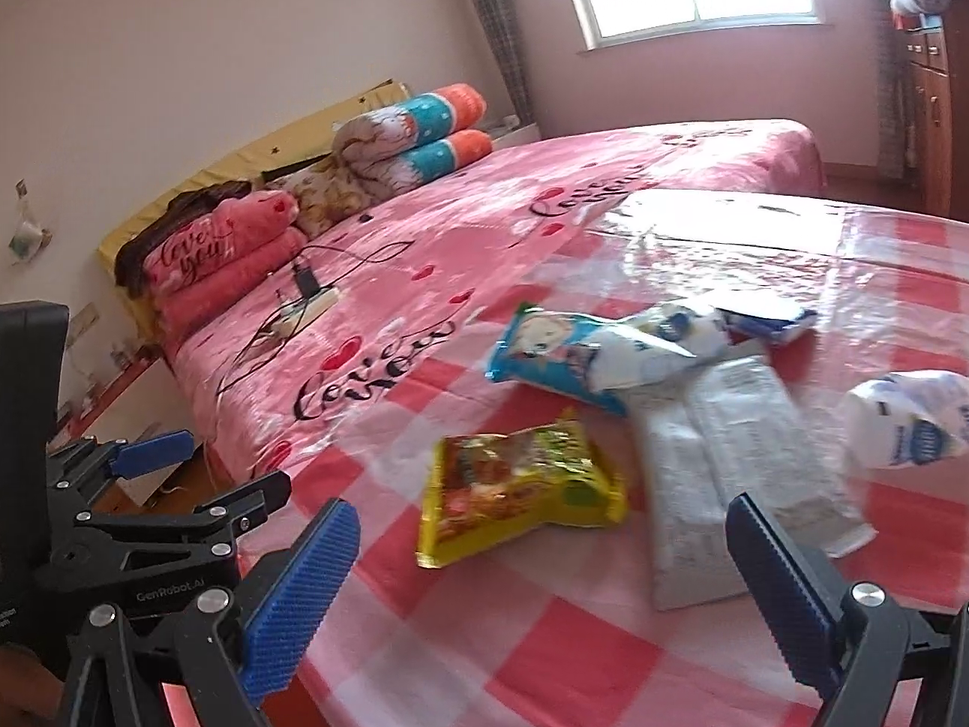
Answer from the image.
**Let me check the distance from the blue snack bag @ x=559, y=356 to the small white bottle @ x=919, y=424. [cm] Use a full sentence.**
Measured point to point, the blue snack bag @ x=559, y=356 and the small white bottle are 20.7 centimetres apart.

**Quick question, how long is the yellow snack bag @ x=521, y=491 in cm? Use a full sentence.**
Tip to tip, the yellow snack bag @ x=521, y=491 measures about 9.7 centimetres.

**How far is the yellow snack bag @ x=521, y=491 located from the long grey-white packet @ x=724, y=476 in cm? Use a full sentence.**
The distance of the yellow snack bag @ x=521, y=491 from the long grey-white packet is about 9.3 centimetres.

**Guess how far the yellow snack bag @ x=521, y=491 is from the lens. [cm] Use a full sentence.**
The distance from the camera to the yellow snack bag @ x=521, y=491 is 21.1 centimetres.

